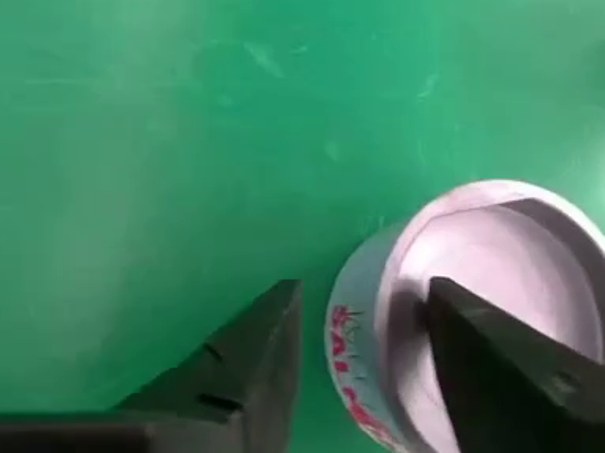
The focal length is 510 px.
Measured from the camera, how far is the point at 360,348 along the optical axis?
0.335ft

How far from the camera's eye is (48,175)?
0.12 meters

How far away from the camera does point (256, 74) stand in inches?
5.22

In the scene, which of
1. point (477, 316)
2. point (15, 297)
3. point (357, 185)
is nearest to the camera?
point (477, 316)

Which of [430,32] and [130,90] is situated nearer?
[130,90]

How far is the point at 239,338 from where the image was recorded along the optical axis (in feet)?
0.26

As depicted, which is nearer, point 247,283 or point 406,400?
point 406,400

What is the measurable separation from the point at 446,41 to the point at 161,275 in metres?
0.10

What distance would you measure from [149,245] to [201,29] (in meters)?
0.06

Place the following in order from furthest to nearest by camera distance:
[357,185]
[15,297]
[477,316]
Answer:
1. [357,185]
2. [15,297]
3. [477,316]

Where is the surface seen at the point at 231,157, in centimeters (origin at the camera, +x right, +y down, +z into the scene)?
(-1.7, -1.7, 12.6)

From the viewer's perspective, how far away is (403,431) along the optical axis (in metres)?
0.09

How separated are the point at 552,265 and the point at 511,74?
6.7 cm

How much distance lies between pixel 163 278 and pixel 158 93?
44 millimetres

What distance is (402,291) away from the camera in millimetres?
105

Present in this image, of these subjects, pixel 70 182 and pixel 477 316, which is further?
pixel 70 182

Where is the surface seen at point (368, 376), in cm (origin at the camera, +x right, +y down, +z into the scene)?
(1.3, 2.9, 10.0)

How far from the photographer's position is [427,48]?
0.489 ft

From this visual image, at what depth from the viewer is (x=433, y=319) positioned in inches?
4.01

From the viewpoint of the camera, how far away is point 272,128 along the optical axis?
0.13m

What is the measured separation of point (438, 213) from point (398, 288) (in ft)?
0.06

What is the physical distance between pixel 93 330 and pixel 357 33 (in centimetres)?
10.1

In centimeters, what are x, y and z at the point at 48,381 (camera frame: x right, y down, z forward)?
(-5.1, 3.1, 10.7)
